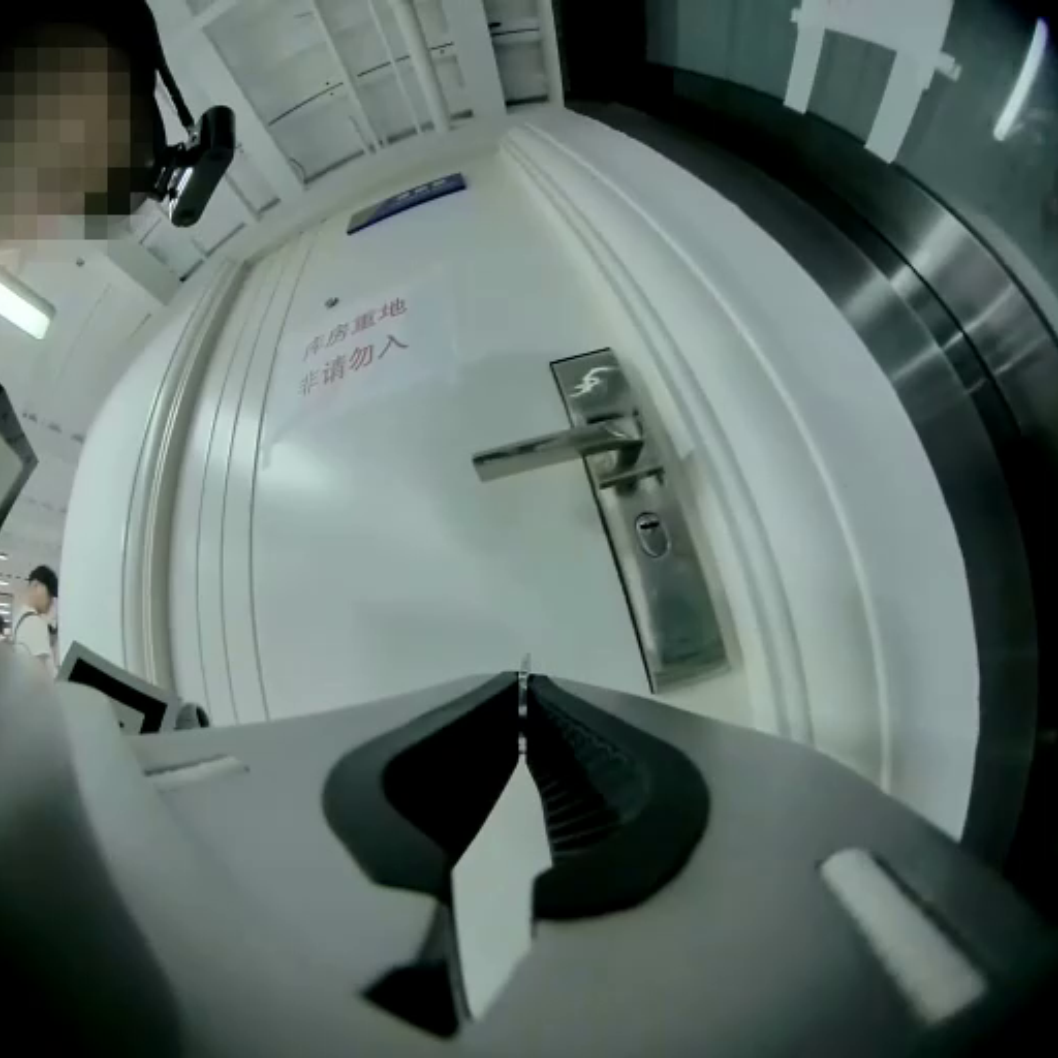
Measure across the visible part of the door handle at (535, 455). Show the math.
Real size ≈ 12.6 cm
Opposite edges: (474, 466), (643, 437)
Apparent size = sqrt((643 - 474)^2 + (466 - 437)^2) = 171 px
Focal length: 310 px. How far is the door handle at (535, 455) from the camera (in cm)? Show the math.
Distance from the camera = focal length * real size / apparent size = 310 * 12.6 / 171 = 22.8 cm
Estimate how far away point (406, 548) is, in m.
0.29
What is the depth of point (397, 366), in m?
0.34
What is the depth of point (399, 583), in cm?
28.3
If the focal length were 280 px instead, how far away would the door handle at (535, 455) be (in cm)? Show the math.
Distance from the camera = focal length * real size / apparent size = 280 * 12.6 / 171 = 20.6 cm
